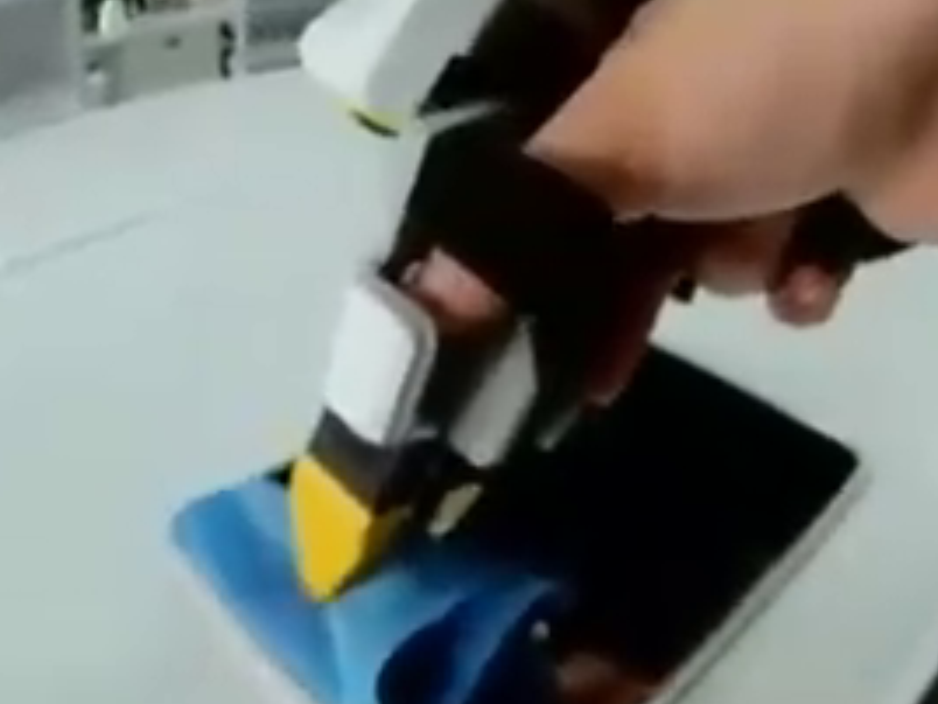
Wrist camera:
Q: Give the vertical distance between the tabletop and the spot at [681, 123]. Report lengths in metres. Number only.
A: 0.164
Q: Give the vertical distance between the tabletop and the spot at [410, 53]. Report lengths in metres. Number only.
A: 0.170
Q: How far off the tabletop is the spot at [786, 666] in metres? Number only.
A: 0.000
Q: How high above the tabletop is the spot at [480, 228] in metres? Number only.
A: 0.142
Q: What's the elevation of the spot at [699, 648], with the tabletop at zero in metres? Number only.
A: 0.000
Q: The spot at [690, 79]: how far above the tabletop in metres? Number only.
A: 0.172
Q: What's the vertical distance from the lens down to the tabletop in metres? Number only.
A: 0.192
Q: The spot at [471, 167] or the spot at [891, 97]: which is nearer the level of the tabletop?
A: spot at [471, 167]
